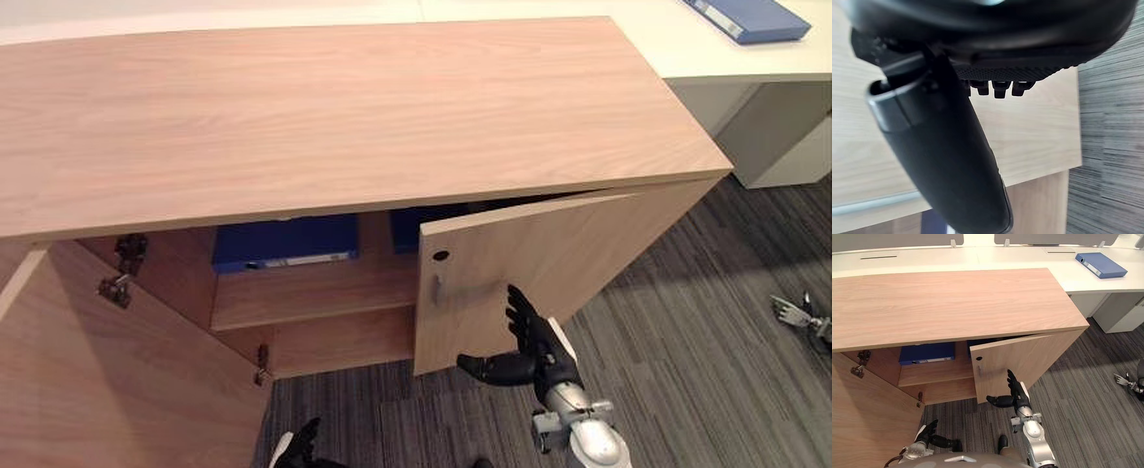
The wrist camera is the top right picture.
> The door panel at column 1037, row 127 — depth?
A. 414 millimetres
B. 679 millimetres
A.
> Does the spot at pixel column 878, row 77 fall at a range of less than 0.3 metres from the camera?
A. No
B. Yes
B.
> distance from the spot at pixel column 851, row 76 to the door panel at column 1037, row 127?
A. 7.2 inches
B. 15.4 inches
B.
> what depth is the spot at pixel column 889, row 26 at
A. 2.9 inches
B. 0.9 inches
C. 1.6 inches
C.
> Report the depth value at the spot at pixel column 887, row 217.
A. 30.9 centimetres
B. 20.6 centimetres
B.
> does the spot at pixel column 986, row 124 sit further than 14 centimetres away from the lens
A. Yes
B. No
A.
